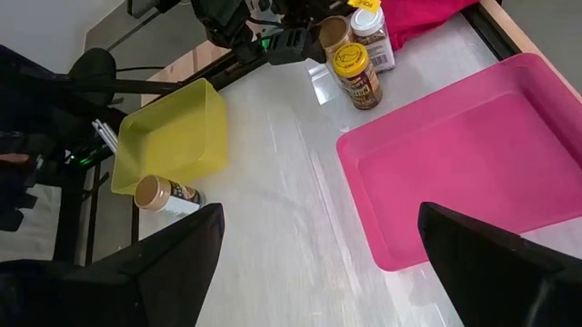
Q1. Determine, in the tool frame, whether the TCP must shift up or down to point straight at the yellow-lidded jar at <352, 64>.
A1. up

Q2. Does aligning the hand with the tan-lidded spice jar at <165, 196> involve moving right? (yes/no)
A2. no

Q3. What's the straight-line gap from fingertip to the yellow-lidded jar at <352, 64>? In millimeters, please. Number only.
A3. 328

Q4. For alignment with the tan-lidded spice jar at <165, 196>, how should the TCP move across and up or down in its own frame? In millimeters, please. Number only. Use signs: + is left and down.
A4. (225, 161)

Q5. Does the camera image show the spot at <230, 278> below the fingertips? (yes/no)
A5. yes

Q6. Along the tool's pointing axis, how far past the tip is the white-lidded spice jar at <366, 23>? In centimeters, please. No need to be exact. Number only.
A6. 35

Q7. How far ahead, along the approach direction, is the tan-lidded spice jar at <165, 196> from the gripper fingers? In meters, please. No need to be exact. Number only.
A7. 0.33

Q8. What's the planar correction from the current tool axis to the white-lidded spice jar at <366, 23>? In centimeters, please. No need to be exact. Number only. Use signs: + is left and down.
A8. (-9, -10)

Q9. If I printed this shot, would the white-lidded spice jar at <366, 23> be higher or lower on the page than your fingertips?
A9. higher

